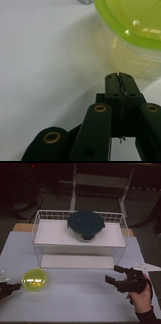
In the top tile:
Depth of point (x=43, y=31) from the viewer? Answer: 17.2 centimeters.
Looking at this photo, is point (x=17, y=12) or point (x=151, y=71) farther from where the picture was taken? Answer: Point (x=17, y=12).
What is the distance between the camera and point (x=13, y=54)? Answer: 15.7 centimeters.
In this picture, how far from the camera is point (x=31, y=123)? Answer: 12.5 centimeters.
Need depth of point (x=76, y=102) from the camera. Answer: 13.2 centimeters.
